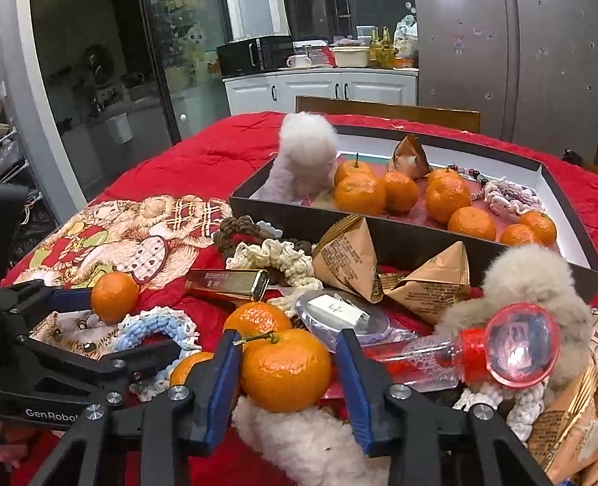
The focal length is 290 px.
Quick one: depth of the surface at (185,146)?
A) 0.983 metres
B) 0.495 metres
B) 0.495 metres
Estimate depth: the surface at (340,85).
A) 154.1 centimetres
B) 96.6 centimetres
A) 154.1 centimetres
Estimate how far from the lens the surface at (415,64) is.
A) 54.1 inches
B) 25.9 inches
A) 54.1 inches
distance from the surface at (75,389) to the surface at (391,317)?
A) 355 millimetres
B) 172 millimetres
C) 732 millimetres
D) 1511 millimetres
B) 172 millimetres
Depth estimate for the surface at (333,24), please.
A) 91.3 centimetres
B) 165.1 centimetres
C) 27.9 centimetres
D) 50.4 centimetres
B) 165.1 centimetres
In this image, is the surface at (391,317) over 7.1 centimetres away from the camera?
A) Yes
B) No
A) Yes
